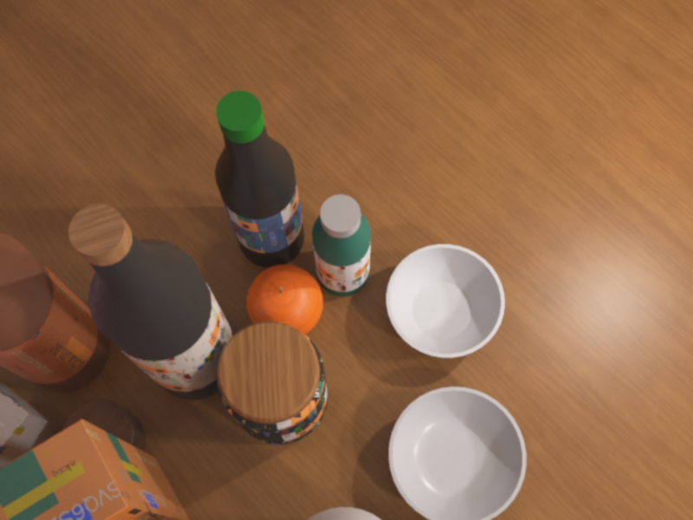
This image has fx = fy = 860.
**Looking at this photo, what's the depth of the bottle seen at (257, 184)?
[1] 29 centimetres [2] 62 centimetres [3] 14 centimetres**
2

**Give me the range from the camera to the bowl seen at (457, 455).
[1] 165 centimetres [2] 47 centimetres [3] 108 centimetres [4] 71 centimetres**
4

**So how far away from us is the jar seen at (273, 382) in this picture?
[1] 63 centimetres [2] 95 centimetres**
1

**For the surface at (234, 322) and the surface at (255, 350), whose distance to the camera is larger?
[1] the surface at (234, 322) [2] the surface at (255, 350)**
1

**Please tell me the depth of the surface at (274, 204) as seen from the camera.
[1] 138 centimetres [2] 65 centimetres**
2

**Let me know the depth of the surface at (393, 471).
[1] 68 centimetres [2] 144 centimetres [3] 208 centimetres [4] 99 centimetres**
1

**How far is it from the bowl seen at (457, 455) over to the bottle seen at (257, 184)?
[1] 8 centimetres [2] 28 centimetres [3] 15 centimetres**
2

